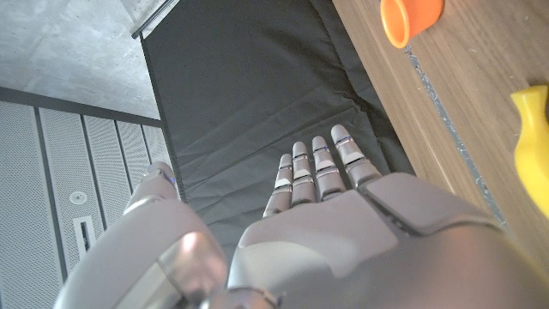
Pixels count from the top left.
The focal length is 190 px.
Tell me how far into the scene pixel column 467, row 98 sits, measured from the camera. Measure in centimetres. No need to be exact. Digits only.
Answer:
22
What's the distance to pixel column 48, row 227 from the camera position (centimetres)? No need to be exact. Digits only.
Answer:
104
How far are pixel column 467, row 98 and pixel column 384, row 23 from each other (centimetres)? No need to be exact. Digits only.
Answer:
13
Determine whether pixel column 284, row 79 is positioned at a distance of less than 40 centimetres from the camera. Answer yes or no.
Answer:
No.
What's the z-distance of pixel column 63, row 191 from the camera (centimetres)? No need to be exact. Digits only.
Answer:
113
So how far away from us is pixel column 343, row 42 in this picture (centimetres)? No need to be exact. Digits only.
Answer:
59
